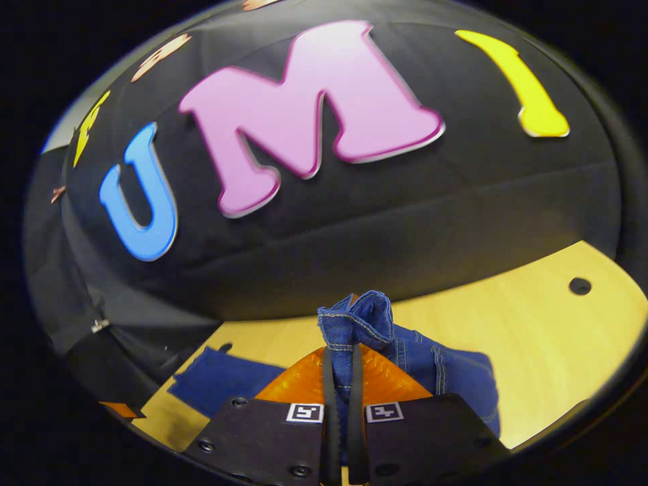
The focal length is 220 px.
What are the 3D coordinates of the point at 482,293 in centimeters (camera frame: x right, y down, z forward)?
(29.6, 10.8, 31.6)

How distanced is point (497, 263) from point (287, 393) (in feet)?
1.411

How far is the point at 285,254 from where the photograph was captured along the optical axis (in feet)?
1.228

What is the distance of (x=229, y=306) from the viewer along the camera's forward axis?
1.587 ft

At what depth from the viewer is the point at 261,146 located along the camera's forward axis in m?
0.271

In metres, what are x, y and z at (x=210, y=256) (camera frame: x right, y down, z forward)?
(-0.234, 0.031, 0.404)

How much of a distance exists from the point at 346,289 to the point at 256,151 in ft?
1.023

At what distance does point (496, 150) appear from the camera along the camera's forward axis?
216 millimetres

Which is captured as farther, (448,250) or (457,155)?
(448,250)

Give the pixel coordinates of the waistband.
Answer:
(356,320)

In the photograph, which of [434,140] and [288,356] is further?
[288,356]

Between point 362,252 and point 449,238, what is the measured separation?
149mm

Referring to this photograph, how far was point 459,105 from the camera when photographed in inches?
7.69

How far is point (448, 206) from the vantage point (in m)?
0.280

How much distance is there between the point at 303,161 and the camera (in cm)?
27.8

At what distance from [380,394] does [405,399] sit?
0.012m

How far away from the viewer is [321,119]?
0.240m

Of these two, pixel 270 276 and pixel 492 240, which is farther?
pixel 270 276
